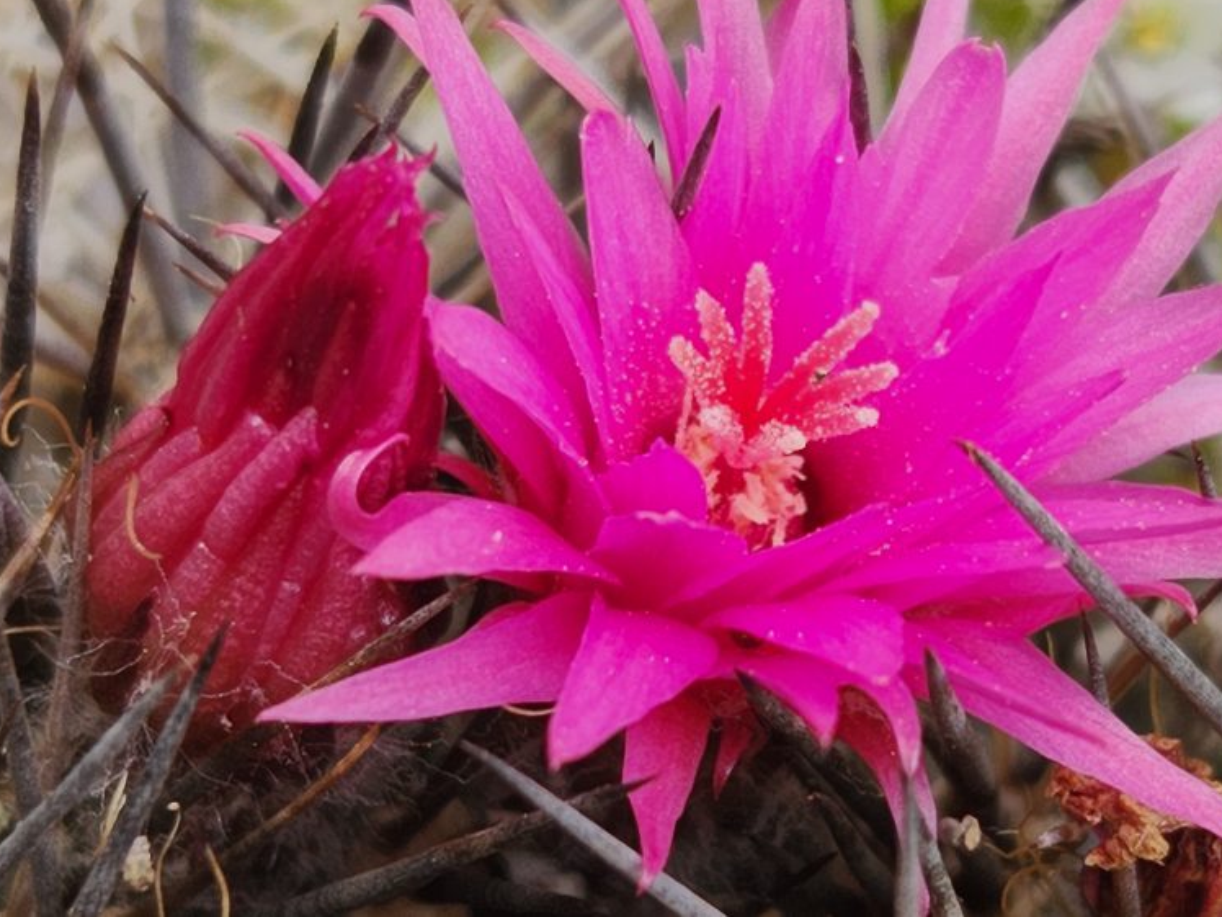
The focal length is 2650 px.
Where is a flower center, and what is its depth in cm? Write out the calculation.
Location: (767, 414)
Edges: (739, 535), (767, 270)
Size in the image = √((767 - 739)² + (535 - 270)²) = 266 px
True size ≈ 1.0 cm
Distance from the camera = focal length · true size / size in the image = 2650 · 1.0 / 266 = 10.0 cm
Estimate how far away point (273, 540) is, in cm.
9.6
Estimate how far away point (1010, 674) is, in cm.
9.7
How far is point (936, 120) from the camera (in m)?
0.10
